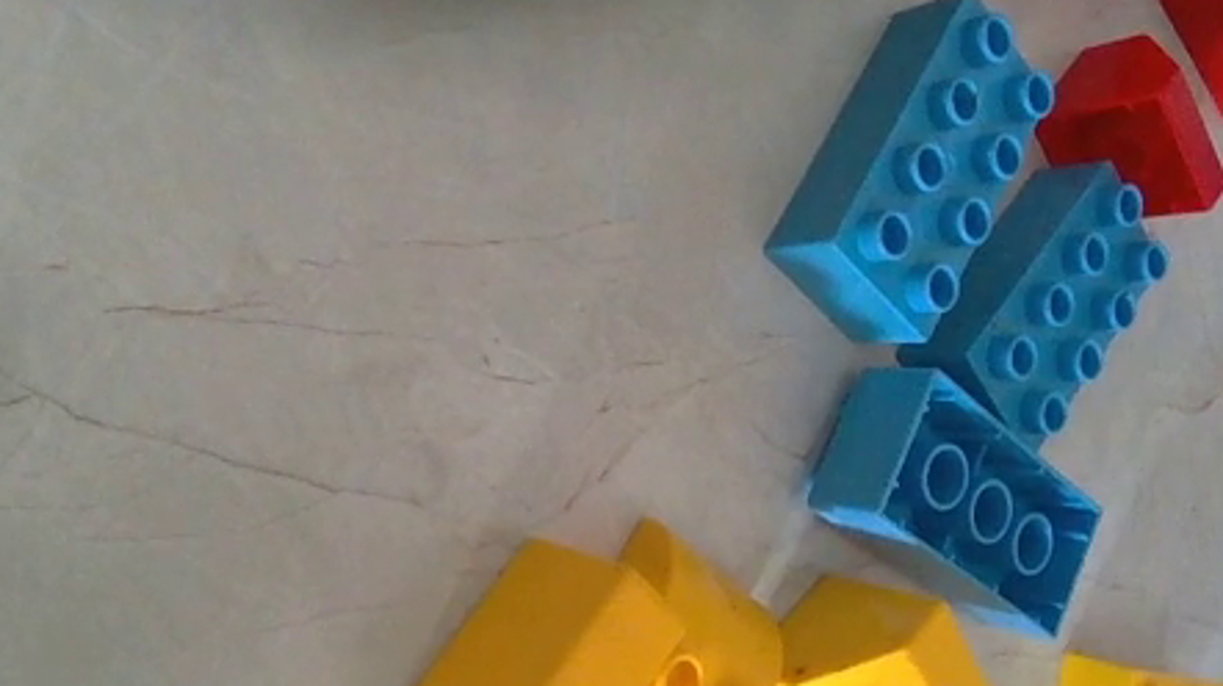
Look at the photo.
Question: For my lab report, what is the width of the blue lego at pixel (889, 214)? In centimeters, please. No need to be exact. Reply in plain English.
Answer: The width across the blue lego at pixel (889, 214) works out to 4 cm.

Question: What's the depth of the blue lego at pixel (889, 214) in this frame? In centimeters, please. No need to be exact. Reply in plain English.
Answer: The blue lego at pixel (889, 214) appears at a camera distance of 20 cm.

